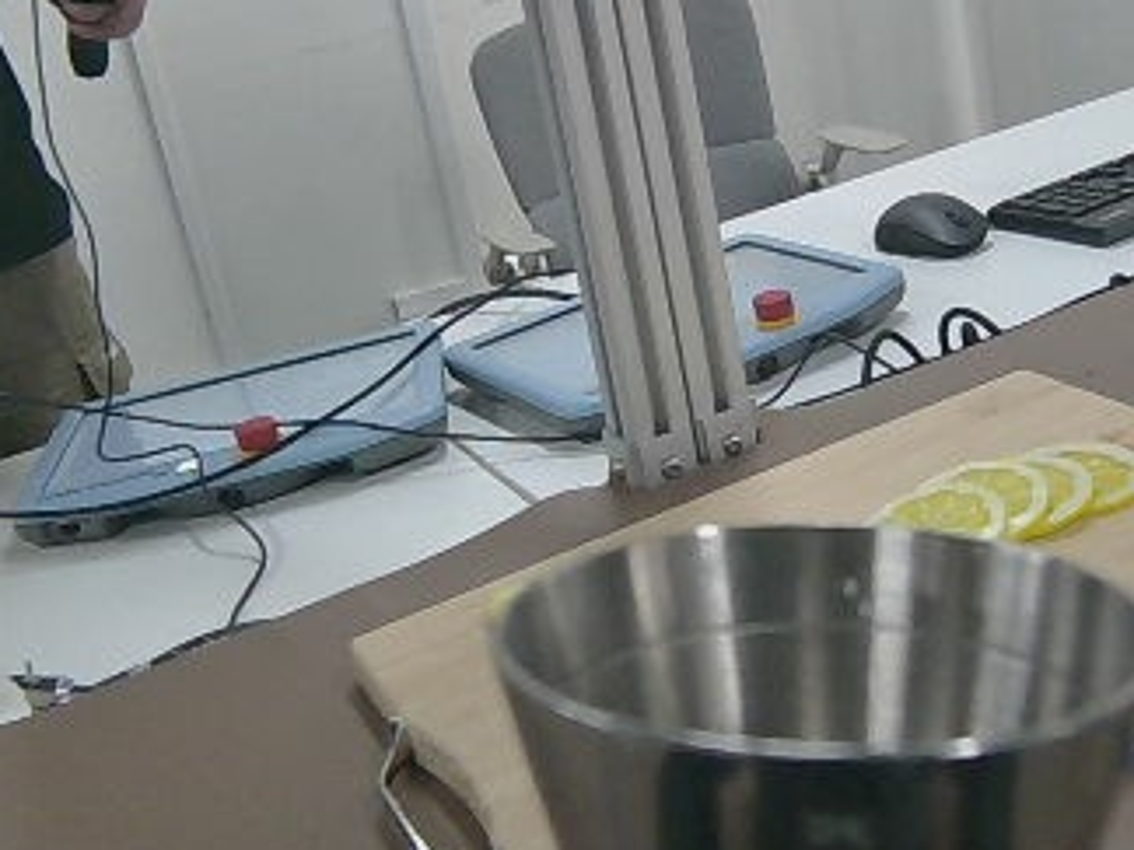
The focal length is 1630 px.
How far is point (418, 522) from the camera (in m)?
1.014
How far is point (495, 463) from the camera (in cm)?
108.3
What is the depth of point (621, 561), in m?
0.229
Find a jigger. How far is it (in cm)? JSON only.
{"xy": [824, 753], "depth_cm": 17.5}
